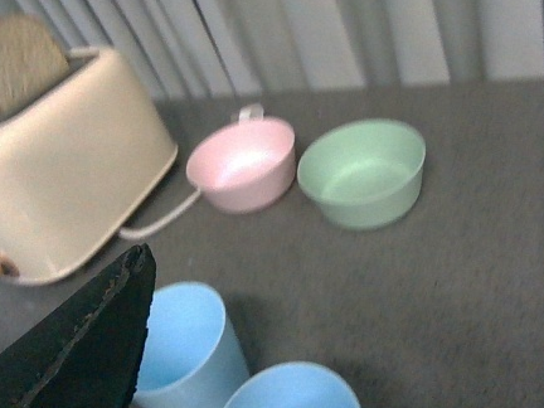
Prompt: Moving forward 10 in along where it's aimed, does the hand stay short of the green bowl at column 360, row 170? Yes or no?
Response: yes

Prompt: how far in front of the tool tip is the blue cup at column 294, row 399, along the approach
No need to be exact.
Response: About 9 cm along the axis.

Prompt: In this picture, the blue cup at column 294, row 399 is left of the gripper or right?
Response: Looks like left.

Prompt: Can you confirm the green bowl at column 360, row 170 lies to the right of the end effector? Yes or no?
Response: yes

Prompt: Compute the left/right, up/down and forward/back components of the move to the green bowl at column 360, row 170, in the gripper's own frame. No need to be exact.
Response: It's 5 cm to the right, 21 cm down and 35 cm forward.

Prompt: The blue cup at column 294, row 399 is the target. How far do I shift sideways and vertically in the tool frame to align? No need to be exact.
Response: In the gripper frame, pointing the fingers straight at the blue cup at column 294, row 399 calls for a shift of 1 cm to the left and 19 cm down.

